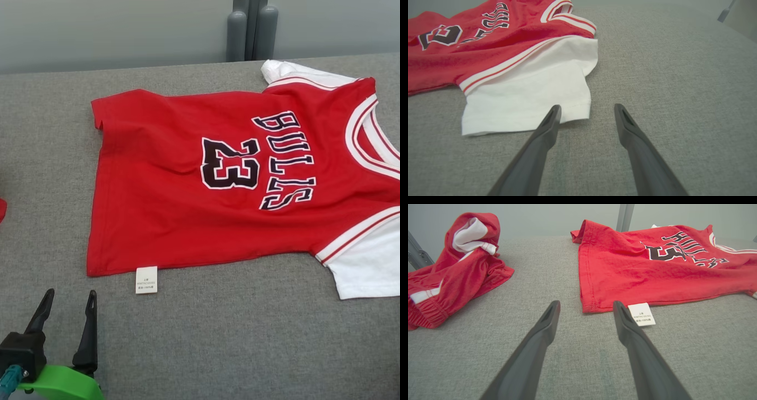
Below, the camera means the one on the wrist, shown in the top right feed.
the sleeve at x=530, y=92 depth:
5.4 inches
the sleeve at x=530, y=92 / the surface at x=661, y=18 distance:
11.6 inches
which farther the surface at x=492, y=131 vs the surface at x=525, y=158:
The surface at x=492, y=131
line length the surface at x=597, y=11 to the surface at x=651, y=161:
12.3 inches
